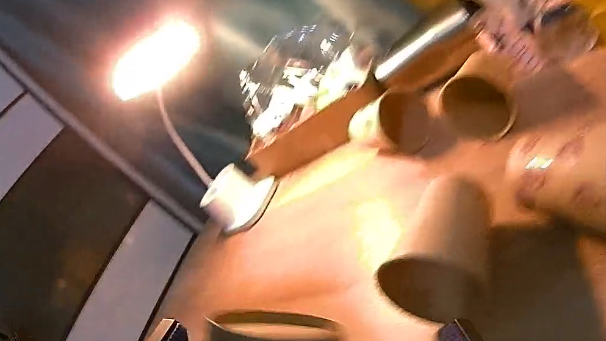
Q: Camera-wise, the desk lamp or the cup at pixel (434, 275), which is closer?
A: The cup.
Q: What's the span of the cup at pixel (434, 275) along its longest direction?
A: About 9.7cm.
